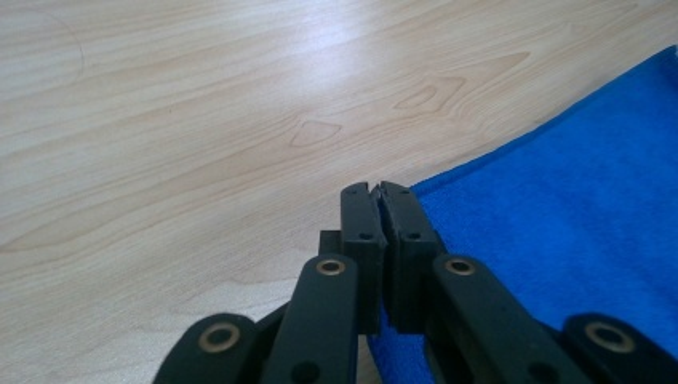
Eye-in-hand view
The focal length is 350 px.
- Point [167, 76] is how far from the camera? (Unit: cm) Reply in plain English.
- Close to 19cm.
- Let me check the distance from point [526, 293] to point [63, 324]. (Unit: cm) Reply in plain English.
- The distance is about 19cm.
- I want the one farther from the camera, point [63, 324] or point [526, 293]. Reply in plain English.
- Point [526, 293] is farther.
